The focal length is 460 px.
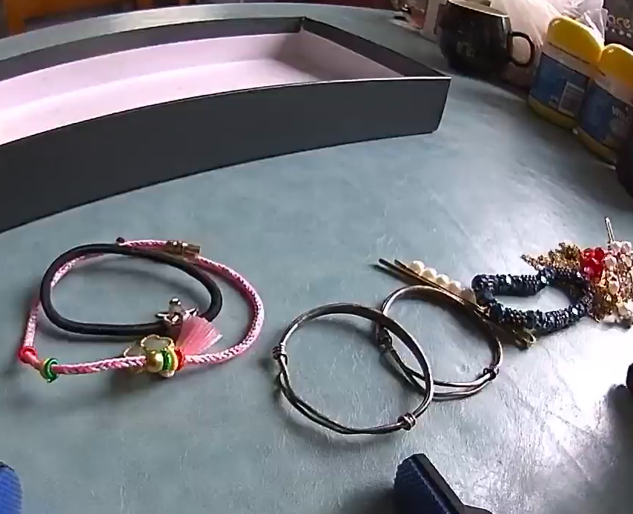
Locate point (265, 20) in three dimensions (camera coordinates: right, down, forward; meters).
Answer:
(-0.032, -0.206, 0.357)

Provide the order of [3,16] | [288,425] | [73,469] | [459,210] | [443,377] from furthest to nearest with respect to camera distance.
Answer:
[3,16] → [459,210] → [443,377] → [288,425] → [73,469]

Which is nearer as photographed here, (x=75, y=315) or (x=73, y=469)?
(x=73, y=469)

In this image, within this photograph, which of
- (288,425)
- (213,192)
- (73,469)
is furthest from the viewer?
(213,192)

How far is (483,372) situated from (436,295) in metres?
0.036

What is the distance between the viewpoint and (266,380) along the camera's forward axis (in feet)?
0.433

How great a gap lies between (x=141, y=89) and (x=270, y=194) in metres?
0.160

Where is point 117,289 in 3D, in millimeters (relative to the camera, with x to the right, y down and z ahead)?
(-70, 11, 150)

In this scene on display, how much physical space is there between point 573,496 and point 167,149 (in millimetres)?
211

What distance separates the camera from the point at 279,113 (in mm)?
221

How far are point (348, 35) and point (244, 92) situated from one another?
0.615 ft

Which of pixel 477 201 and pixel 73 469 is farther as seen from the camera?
pixel 477 201

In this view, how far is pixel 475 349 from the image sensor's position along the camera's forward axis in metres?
0.157

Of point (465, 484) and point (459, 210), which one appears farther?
point (459, 210)

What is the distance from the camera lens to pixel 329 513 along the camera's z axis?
0.104m

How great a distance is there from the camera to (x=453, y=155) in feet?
0.927

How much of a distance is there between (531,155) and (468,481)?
275 mm

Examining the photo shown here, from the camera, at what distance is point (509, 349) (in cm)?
16.0

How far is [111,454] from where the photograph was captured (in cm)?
10.4

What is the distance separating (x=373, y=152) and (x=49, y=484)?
0.762ft

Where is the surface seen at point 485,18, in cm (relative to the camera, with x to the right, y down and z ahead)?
(19.5, -26.1, 42.4)

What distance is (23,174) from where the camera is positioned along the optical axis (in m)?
0.157

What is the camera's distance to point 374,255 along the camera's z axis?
18.7 cm
